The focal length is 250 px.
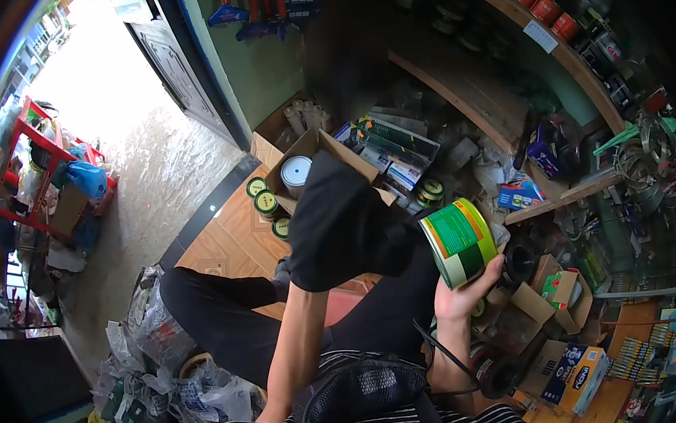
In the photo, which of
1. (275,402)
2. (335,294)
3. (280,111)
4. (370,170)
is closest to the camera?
(275,402)

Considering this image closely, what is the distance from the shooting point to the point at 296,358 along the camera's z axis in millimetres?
319

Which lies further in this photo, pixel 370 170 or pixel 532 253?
pixel 532 253

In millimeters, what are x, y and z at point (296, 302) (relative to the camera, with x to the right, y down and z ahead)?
(-62, 132, 335)

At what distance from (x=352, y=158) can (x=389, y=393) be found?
68.1 centimetres

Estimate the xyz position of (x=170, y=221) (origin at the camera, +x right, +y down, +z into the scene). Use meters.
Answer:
(-0.888, 0.040, 1.069)

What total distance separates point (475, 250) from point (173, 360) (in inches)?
41.62

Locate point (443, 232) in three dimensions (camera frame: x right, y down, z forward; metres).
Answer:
(0.120, 0.023, 0.259)

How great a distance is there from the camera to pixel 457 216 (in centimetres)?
26.0

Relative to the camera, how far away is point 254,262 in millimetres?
1016

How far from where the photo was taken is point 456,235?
0.821 ft

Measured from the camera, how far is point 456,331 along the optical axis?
11.48 inches

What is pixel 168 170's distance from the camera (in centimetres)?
113.9

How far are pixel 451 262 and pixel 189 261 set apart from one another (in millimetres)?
1126

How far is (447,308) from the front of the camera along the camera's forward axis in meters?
0.303

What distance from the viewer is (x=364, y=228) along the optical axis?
30.4 centimetres

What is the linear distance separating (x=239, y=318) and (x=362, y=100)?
76.4 cm

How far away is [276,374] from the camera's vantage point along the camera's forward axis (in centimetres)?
31.7

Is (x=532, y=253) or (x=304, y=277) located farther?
(x=532, y=253)

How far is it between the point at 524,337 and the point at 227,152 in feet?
5.563

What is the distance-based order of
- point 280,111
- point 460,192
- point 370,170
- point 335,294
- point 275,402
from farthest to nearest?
point 280,111 → point 460,192 → point 370,170 → point 335,294 → point 275,402

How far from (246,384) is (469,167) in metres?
1.285
